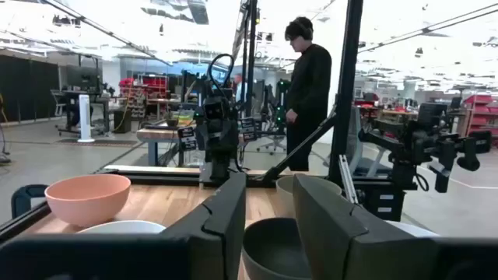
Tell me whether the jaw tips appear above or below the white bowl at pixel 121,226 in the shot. above
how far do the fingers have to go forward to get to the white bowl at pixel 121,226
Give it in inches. 8.6 in
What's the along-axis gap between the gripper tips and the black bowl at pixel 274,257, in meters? 0.231 m
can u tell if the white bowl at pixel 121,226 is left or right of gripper left
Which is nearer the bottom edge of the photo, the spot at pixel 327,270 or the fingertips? the spot at pixel 327,270
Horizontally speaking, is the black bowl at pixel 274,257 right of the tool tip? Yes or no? yes
